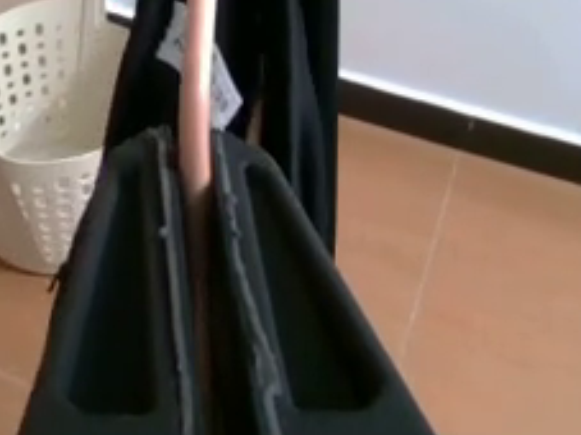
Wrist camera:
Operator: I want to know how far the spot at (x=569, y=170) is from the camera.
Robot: It's 166.0 cm away.
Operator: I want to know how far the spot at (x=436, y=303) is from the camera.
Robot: It's 147.1 cm away.
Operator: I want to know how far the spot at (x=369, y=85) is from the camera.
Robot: It's 167.6 cm away.
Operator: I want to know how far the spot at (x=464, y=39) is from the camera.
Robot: It's 154.6 cm away.
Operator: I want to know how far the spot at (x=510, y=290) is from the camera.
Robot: It's 150.6 cm away.
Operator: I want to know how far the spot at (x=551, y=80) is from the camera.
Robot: It's 155.1 cm away.
